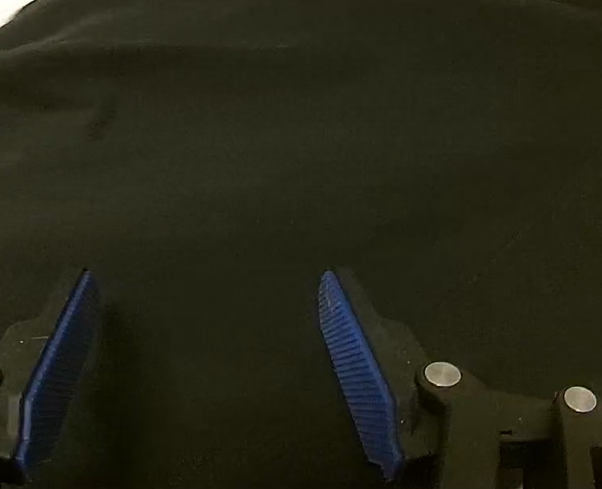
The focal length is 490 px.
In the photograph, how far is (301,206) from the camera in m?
0.150

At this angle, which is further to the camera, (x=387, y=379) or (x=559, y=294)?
(x=559, y=294)

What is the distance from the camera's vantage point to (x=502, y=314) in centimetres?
13.8

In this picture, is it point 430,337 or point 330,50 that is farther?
point 330,50

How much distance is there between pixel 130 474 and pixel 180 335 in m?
0.041

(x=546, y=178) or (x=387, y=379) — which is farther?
(x=546, y=178)

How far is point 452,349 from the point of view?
133 millimetres

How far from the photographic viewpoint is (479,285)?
143 mm

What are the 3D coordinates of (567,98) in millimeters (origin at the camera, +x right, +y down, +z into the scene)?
(115, -55, 180)

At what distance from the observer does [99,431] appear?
4.52 inches

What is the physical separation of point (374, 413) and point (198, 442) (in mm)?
54

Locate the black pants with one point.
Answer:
(222, 150)

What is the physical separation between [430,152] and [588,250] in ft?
0.221

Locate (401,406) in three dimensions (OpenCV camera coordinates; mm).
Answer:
(18, 27, 79)

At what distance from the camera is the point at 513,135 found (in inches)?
6.64

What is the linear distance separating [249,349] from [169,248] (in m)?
0.038

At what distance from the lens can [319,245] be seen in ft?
0.477

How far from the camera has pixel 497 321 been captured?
0.451ft
